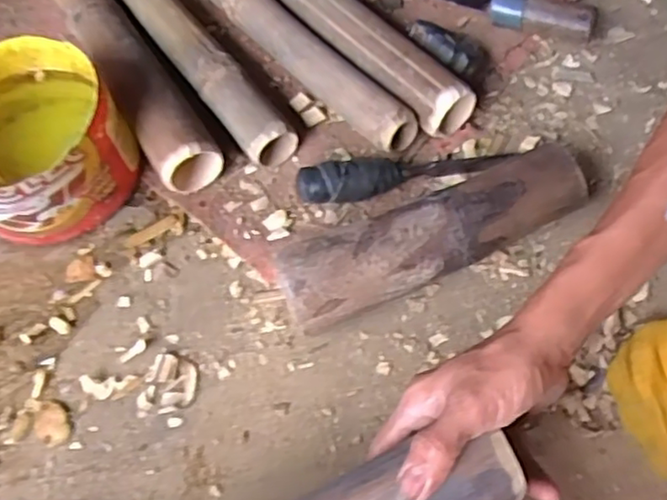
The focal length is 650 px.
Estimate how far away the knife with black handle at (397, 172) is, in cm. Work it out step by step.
Edges: (296, 181), (512, 157)
Physical size: about 19.7 cm
Size in the image = sqrt((512 - 296)^2 + (181 - 157)^2) = 217 px
Depth = focal length * physical size / size in the image = 650 * 19.7 / 217 = 59.0 cm
